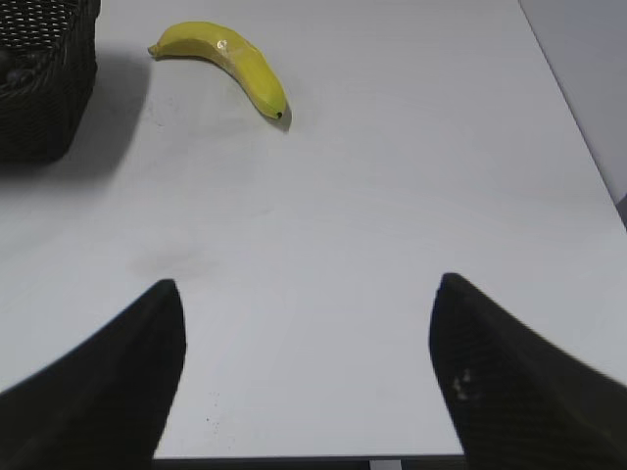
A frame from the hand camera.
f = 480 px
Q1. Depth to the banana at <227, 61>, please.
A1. Looks like 476 mm.

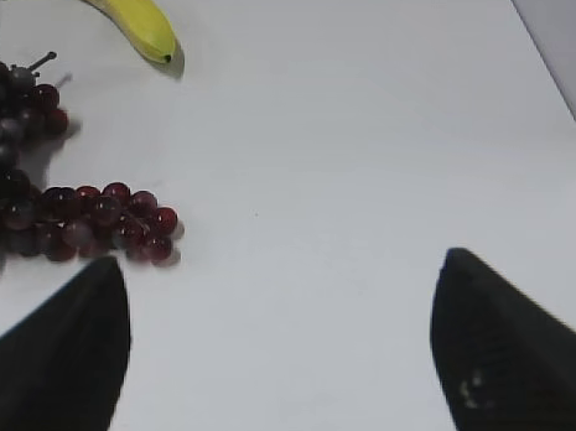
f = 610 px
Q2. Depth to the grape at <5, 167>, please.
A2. Looks like 359 mm.

